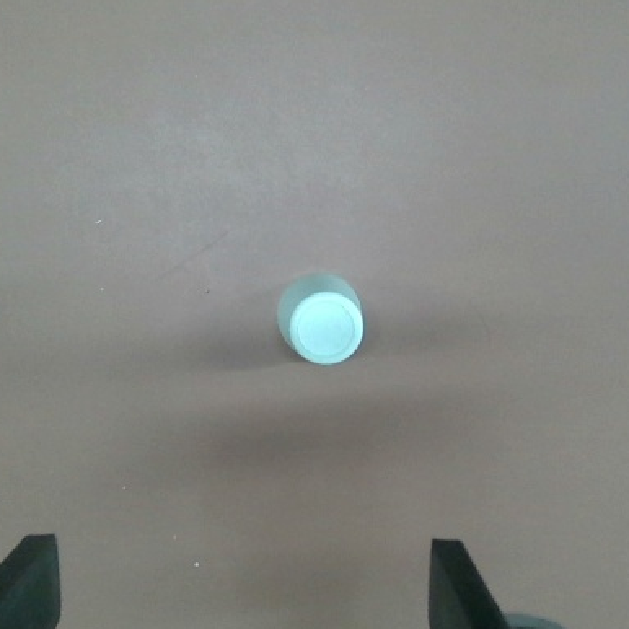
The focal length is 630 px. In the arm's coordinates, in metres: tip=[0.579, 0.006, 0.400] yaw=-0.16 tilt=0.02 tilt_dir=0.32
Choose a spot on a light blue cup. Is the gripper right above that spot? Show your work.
Light blue cup: pixel (318, 310)
Going straight down, the gripper lands at: (268, 344)
Gap right in the image ≈ 0.040 m
Gap up in the image ≈ 0.037 m
Image right, in the arm's axes = (cos(yaw), sin(yaw)) = (cos(-0.16), sin(-0.16)) = (0.987, -0.159)
Image up, in the arm's axes = (-sin(yaw), cos(yaw)) = (0.159, 0.987)
Move = gap right · image right + gap up · image up = 0.040 · (0.987, -0.159) + 0.037 · (0.159, 0.987) = (0.045, 0.030) m
New position = tip + move = (0.579, 0.006) + (0.045, 0.030) = (0.624, 0.036) m
Length of the move = √(0.045² + 0.030²) = 0.054 m
Lined up (within 0.02 m)? 0.054 ≥ 0.02, so no
